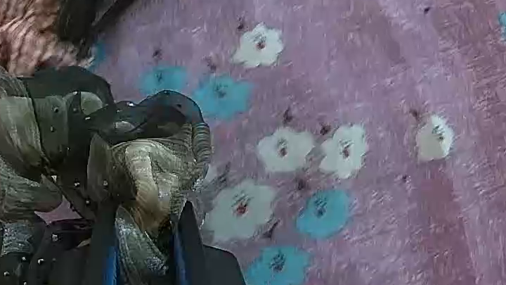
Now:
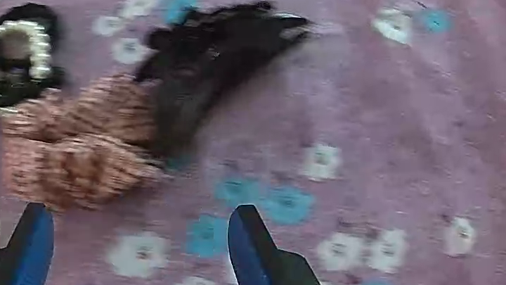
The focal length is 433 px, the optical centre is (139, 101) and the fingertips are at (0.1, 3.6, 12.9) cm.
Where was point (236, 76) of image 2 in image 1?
out of view
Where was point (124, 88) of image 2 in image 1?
out of view
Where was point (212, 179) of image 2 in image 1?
[135, 67]
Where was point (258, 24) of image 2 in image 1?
out of view
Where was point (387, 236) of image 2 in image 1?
[343, 134]
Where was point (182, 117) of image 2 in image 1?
out of view
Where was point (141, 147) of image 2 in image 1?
[53, 33]
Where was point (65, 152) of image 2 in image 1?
out of view
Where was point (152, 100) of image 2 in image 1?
out of view
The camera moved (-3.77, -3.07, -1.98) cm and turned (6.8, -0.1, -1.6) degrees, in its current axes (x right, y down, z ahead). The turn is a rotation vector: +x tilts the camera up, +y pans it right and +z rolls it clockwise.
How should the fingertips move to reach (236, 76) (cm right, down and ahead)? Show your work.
Same point in image 1: out of view, so can't triangulate
Depth: about 22.8 cm
Right of the camera = (x - centre x) * depth / focal length = (236 - 139) * 22.8 / 433 = 5.1 cm
Down from the camera = (y - centre y) * depth / focal length = (76 - 101) * 22.8 / 433 = -1.3 cm
From the fingertips = (right, down, depth) - fingertips = (5.1, -1.3, 22.8) - (0.1, 3.6, 12.9) = (5.0, -4.9, 9.9) cm
Would closing now pinch that exact spot? no
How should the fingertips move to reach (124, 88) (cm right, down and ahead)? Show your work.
Same point in image 1: out of view, so can't triangulate
Depth: about 21.8 cm
Right of the camera = (x - centre x) * depth / focal length = (124 - 139) * 21.8 / 433 = -0.8 cm
Down from the camera = (y - centre y) * depth / focal length = (88 - 101) * 21.8 / 433 = -0.7 cm
From the fingertips = (right, down, depth) - fingertips = (-0.8, -0.7, 21.8) - (0.1, 3.6, 12.9) = (-0.9, -4.3, 8.9) cm
Would closing now pinch that exact spot? no
